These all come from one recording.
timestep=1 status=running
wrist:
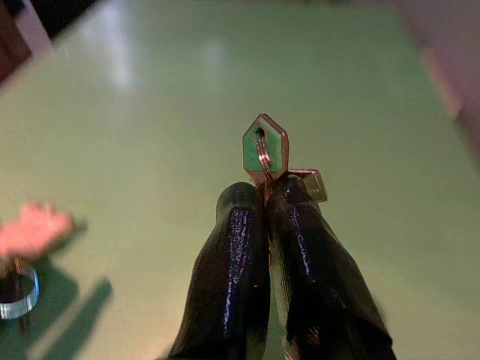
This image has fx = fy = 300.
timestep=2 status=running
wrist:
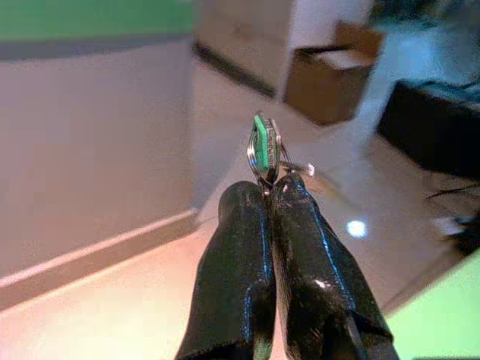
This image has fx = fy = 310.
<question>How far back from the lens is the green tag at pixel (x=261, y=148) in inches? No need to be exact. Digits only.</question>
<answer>4</answer>
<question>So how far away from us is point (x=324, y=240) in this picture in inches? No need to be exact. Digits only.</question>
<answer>3</answer>
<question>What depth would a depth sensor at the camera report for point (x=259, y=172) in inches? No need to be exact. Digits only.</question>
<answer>4</answer>
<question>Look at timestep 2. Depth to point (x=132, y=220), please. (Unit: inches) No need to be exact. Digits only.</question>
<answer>34</answer>
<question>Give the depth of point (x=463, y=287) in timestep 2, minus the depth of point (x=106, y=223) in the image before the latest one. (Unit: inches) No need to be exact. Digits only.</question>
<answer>2</answer>
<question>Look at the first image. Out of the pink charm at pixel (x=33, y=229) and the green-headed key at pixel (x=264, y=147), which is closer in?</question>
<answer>green-headed key</answer>
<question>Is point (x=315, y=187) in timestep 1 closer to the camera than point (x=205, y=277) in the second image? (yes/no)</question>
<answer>no</answer>
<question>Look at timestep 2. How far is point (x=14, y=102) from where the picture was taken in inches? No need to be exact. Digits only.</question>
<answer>21</answer>
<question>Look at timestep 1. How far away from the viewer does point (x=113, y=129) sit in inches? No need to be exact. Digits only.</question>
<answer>11</answer>
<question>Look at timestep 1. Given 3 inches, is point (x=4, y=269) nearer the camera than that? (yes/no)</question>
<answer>no</answer>
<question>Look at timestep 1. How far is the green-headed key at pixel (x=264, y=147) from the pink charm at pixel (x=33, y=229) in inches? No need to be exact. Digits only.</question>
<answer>6</answer>
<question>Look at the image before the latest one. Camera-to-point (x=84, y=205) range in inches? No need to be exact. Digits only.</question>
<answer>8</answer>
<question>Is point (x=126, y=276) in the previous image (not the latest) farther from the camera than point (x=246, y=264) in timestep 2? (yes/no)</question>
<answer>yes</answer>
